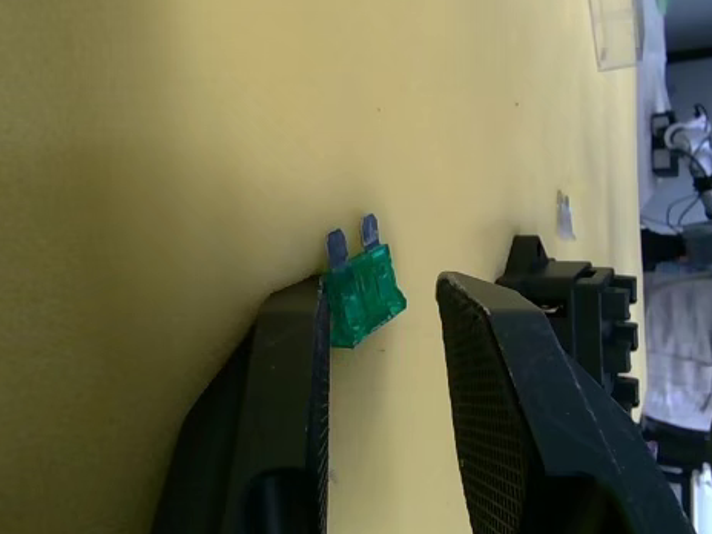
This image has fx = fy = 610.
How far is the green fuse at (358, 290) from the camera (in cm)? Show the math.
Actual size ≈ 1.9 cm
Edges: (338, 229), (371, 330)
Apparent size = sqrt((371 - 338)^2 + (330 - 229)^2) = 106 px
Depth = focal length * actual size / apparent size = 610 * 1.9 / 106 = 10.9 cm
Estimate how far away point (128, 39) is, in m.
0.072
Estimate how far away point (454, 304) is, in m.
0.095
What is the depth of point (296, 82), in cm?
9.8
